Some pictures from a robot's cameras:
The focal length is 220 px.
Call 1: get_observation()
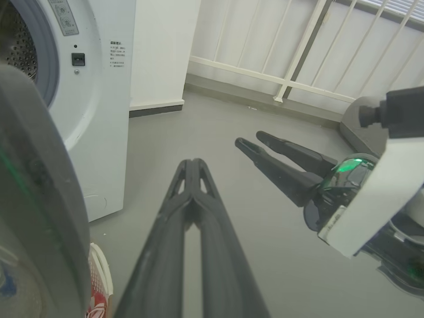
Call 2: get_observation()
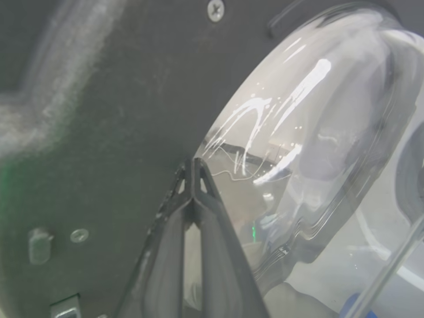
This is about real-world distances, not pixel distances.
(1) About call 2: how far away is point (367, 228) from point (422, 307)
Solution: 0.18 m
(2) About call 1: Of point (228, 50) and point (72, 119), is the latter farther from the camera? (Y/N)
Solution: N
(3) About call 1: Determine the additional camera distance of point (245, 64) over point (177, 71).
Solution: 0.57 m
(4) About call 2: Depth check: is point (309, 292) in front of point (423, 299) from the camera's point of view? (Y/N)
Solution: N
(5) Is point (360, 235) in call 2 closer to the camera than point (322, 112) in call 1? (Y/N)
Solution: Y
